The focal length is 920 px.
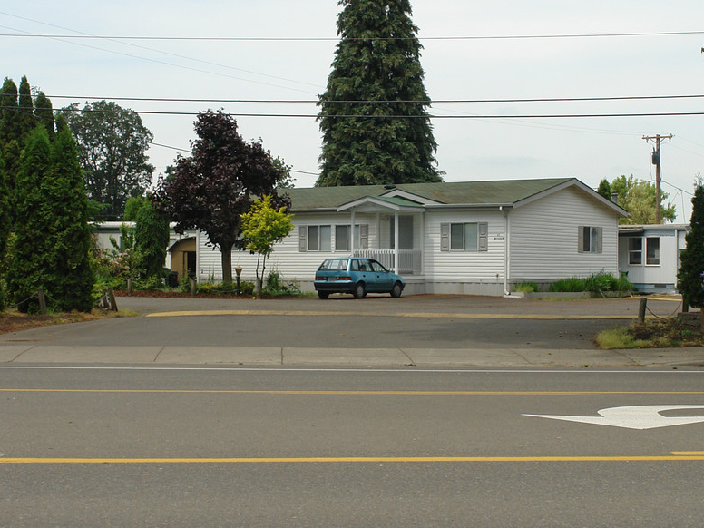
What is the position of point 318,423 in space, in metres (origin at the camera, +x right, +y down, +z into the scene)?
(-0.30, 1.43, 8.28)

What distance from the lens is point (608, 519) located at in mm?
5186

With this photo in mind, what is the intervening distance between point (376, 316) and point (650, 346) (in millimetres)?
8204

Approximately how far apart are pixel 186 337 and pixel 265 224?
52.9 ft

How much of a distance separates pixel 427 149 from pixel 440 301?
27634 millimetres

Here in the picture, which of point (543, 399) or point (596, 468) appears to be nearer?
point (596, 468)

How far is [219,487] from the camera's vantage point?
587cm

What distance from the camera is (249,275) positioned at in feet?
131

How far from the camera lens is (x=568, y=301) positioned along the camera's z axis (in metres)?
31.9

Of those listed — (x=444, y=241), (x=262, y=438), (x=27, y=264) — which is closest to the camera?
(x=262, y=438)

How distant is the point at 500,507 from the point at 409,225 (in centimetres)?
3243

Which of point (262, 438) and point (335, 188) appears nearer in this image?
point (262, 438)

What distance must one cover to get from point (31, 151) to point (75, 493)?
17350 millimetres

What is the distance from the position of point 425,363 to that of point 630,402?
5.01m

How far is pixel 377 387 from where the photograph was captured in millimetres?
11066

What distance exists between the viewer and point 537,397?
33.0 ft

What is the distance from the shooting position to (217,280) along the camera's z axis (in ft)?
132

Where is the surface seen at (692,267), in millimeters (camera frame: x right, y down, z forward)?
(7893, 73, 21105)

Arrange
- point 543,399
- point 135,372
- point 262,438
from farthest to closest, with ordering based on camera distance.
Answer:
1. point 135,372
2. point 543,399
3. point 262,438

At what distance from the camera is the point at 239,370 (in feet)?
42.6

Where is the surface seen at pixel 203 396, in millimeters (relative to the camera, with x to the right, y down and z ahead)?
(-1616, 1440, 10052)

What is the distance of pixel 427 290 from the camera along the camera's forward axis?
36382 mm

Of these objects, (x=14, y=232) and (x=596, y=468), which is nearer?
(x=596, y=468)
